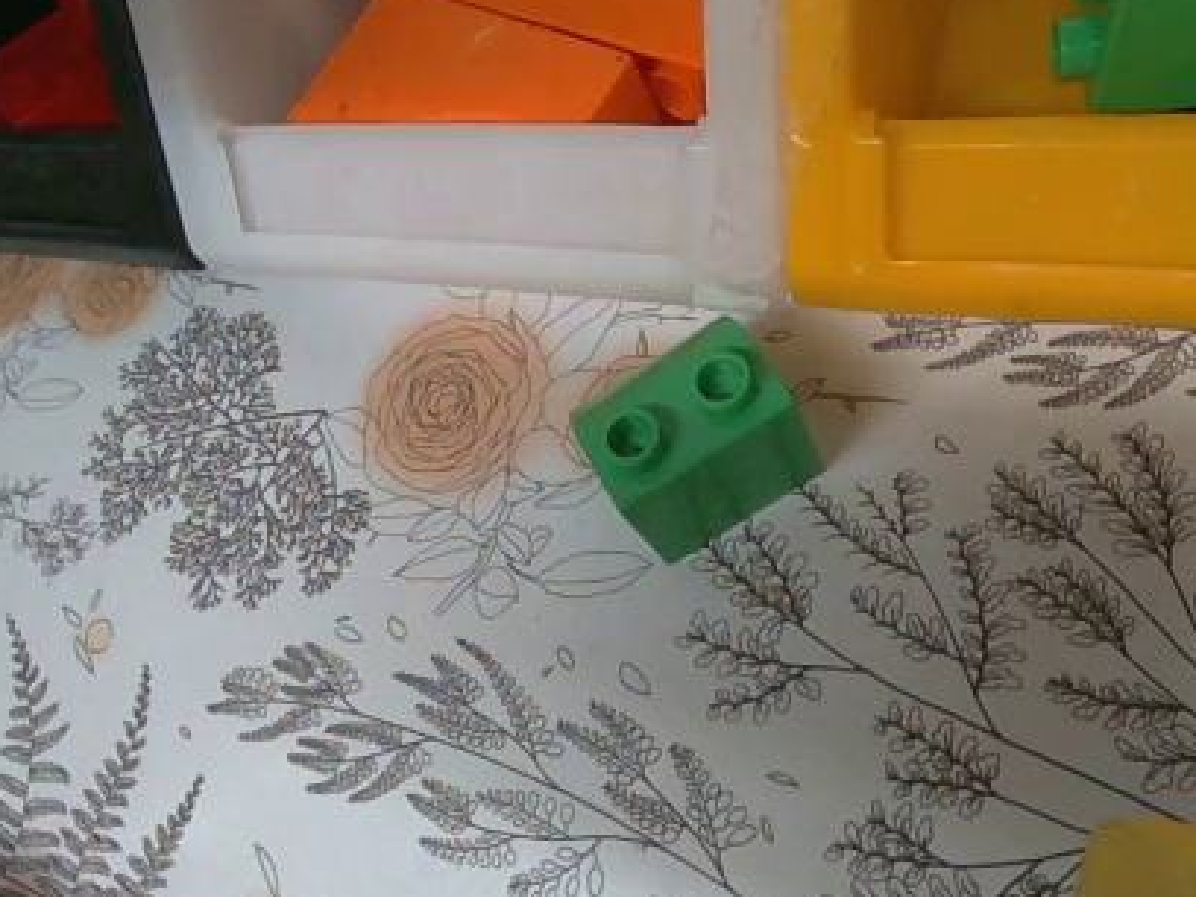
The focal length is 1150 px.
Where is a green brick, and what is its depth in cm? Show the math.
Position in the image: (696, 447)
Edge pixels: (613, 499), (786, 384)
Apparent span = sqrt((786 - 613)**2 + (499 - 384)**2) = 208 px
Physical span ~ 3.1 cm
Depth = focal length * physical span / apparent span = 1150 * 3.1 / 208 = 17.1 cm
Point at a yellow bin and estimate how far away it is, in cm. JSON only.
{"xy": [957, 183], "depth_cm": 15.9}
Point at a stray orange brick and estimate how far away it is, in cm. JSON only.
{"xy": [423, 60], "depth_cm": 22.1}
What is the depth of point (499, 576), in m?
0.212
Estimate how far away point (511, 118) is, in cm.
20.6
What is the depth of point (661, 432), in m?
0.173
